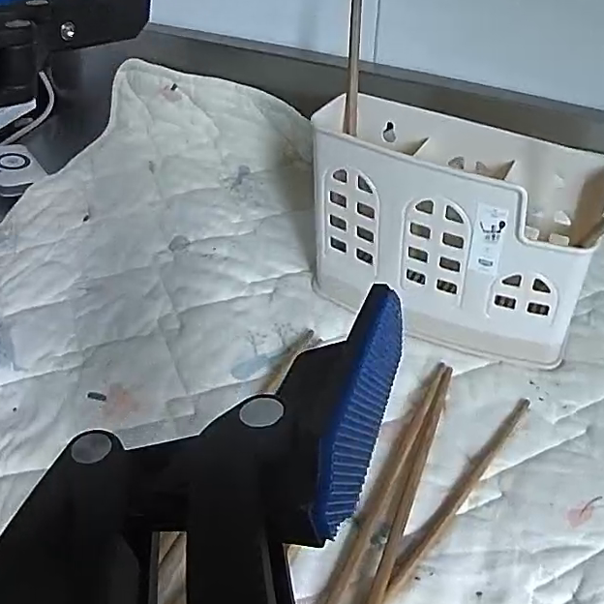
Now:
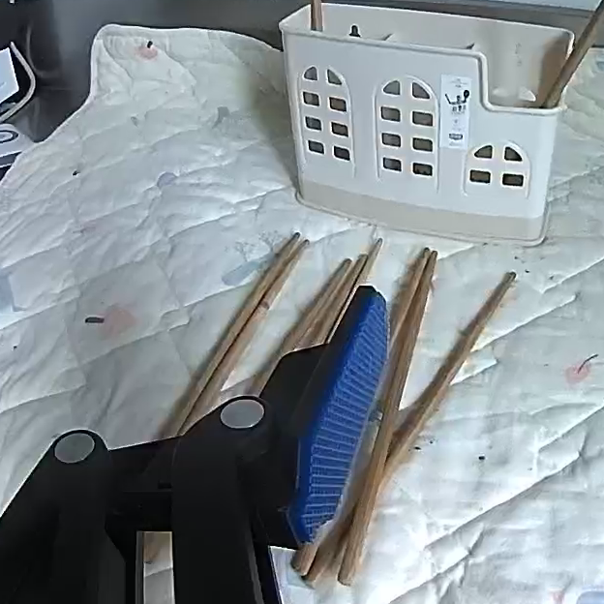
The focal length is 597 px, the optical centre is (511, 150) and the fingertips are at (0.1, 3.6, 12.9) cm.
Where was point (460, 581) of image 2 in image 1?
out of view
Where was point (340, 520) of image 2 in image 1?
out of view
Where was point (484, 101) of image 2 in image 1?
[519, 233]
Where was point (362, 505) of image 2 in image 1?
out of view
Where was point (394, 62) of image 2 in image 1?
[430, 182]
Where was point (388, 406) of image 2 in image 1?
[393, 530]
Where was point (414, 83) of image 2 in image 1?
[449, 206]
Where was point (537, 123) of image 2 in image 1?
[571, 261]
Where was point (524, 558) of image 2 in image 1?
out of view
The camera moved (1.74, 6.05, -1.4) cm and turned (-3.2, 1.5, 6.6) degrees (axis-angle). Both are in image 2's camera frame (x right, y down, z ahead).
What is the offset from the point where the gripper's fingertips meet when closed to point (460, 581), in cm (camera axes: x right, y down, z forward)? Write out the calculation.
In image 1: out of view, so can't triangulate
Depth by eye ≈ 21.1 cm
Right of the camera ≈ -2.3 cm
Down from the camera ≈ 18.9 cm
Offset = (right, down, depth) − fingertips = (-2.3, 18.9, 21.1) − (0.1, 3.6, 12.9) = (-2.4, 15.3, 8.2) cm
Would closing now pinch that exact spot? no
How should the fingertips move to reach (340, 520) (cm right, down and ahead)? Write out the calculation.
In image 1: out of view, so can't triangulate
Depth by eye ≈ 22.8 cm
Right of the camera ≈ -7.9 cm
Down from the camera ≈ 17.0 cm
Offset = (right, down, depth) − fingertips = (-7.9, 17.0, 22.8) − (0.1, 3.6, 12.9) = (-8.0, 13.4, 9.9) cm
Would closing now pinch that exact spot? no
